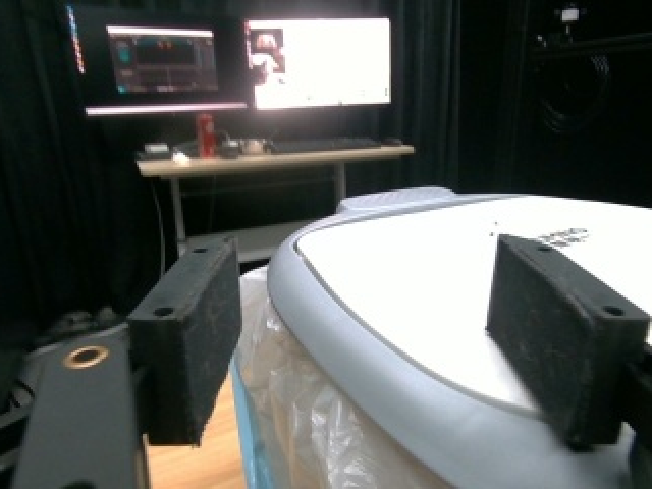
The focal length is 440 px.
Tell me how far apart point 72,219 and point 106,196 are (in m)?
0.170

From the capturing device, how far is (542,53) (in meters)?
1.354

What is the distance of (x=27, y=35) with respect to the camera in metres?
1.620

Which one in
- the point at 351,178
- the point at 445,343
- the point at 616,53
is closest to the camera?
the point at 445,343

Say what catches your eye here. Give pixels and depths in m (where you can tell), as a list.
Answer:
- bag (300,408)
- white lid (432,278): 0.151 m

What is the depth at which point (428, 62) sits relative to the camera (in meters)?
2.330

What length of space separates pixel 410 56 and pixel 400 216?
230.1 cm

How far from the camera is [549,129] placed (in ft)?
4.770

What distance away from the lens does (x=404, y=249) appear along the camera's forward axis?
178 millimetres

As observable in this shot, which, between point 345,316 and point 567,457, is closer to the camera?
point 567,457

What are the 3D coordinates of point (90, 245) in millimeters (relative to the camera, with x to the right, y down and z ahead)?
(-1009, 5, 1886)

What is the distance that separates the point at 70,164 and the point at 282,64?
948 mm

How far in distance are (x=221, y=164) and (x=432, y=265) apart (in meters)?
1.353

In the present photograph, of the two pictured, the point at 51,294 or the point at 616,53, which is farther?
the point at 51,294

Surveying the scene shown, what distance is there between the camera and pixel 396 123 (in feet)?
7.450

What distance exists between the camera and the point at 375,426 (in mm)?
93

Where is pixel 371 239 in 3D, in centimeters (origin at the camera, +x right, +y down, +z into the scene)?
(1.9, -0.2, 18.6)

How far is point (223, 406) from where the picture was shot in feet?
1.503
